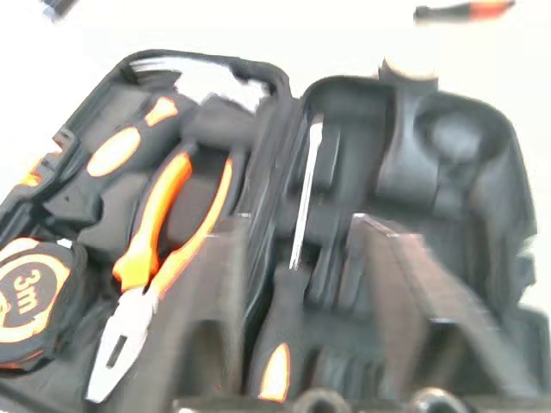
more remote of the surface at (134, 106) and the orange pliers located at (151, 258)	surface at (134, 106)
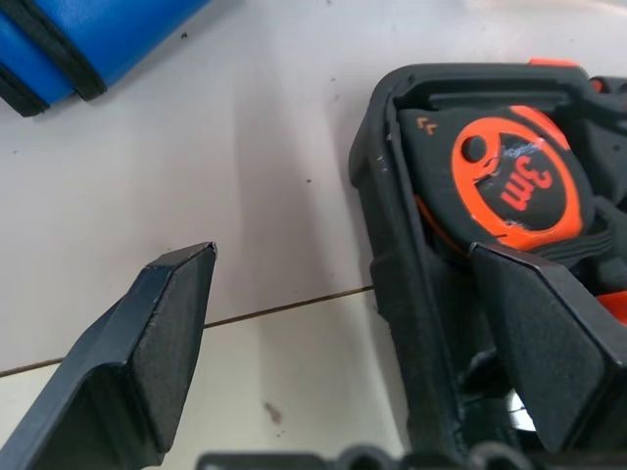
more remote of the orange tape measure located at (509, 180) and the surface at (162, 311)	orange tape measure located at (509, 180)
